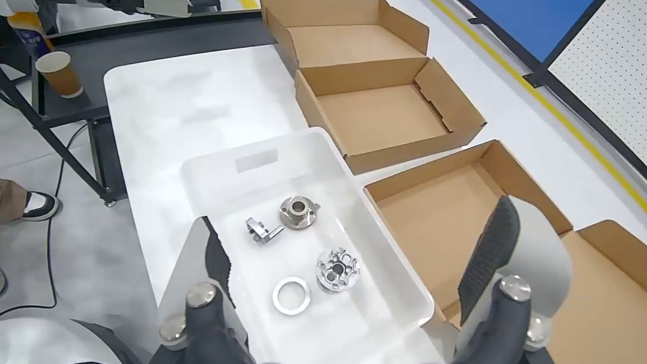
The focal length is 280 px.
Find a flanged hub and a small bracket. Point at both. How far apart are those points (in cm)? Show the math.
Flanged hub: at (297, 211), depth ≈ 42.5 cm
Small bracket: at (260, 229), depth ≈ 38.7 cm
Offset across the image ≈ 4.7 cm
Depth offset = 42.5 - 38.7 = 3.8 cm
Total distance = sqrt(offset across the image^2 + depth offset^2) = sqrt(4.7^2 + 3.8^2) = 6.0 cm
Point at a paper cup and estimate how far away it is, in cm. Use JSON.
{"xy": [60, 73], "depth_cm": 62.7}
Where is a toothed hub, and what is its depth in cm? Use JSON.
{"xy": [337, 269], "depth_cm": 38.7}
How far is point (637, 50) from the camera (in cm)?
149.5
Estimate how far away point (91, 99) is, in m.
0.693
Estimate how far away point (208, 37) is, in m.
0.907
